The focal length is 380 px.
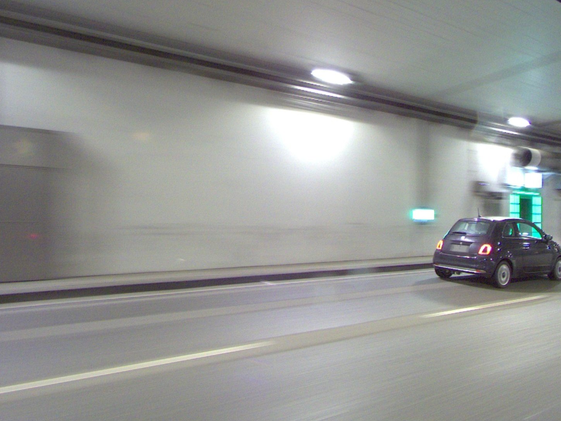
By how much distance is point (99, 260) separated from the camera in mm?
7918

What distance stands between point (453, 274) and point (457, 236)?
761mm

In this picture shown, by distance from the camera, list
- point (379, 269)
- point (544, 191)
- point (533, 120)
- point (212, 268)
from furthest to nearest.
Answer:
1. point (544, 191)
2. point (533, 120)
3. point (379, 269)
4. point (212, 268)

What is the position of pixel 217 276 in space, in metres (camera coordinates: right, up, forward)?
(-1.27, -1.29, 7.83)

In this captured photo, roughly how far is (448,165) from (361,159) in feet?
13.1

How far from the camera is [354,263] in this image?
32.3 feet

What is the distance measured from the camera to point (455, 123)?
43.8ft

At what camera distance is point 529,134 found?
1492cm

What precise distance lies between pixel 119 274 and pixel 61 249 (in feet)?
3.84

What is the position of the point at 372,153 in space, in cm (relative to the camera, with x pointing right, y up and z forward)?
(281, 166, 1149)

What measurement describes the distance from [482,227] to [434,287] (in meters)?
1.78

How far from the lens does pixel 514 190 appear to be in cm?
1517

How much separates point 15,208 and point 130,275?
2.31 m

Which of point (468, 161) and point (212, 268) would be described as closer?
point (212, 268)

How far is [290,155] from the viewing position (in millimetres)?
10095

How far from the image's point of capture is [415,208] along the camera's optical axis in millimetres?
12388

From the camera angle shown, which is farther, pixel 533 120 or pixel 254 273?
pixel 533 120

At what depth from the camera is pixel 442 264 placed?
25.1 ft

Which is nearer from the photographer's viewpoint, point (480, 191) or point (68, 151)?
point (68, 151)

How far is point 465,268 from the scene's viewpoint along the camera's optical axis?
7.43 m

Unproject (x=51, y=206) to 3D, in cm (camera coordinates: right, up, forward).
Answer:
(-433, 7, 740)

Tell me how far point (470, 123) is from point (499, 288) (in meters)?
7.61

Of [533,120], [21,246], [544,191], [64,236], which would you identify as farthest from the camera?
[544,191]
